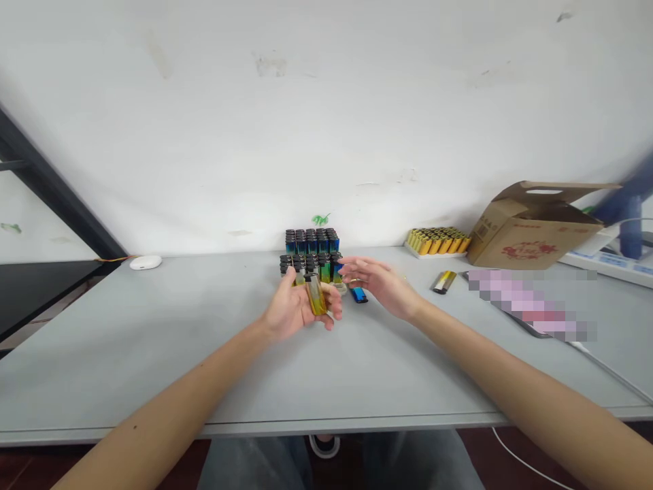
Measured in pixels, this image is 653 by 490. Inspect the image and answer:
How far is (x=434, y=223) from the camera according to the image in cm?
55.4

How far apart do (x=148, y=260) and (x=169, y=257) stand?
0.053 meters

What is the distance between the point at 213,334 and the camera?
0.304m

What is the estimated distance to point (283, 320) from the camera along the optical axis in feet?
0.820

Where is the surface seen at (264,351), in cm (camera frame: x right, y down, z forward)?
(-7.4, 16.6, 24.7)

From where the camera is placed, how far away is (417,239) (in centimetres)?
52.0

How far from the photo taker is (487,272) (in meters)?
0.569

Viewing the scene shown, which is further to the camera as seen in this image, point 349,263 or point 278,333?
point 349,263

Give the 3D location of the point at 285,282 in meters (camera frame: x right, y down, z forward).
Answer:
(-0.052, 0.063, 0.269)

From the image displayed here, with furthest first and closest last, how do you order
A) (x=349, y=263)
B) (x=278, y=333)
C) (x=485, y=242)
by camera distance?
(x=485, y=242)
(x=349, y=263)
(x=278, y=333)

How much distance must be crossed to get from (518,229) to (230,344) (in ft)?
1.716

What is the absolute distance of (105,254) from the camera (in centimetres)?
47.5

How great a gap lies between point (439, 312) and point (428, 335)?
41 mm

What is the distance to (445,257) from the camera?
0.538m

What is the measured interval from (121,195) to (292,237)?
1.223 feet

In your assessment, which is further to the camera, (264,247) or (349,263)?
(264,247)

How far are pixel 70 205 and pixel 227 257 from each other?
33.6cm

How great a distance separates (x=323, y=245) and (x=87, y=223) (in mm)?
516

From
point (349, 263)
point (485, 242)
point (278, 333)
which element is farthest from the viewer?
point (485, 242)

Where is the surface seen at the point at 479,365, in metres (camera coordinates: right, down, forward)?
(0.166, 0.174, 0.257)

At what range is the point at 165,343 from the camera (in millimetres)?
277

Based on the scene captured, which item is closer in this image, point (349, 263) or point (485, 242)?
point (349, 263)

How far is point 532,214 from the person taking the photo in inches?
18.89
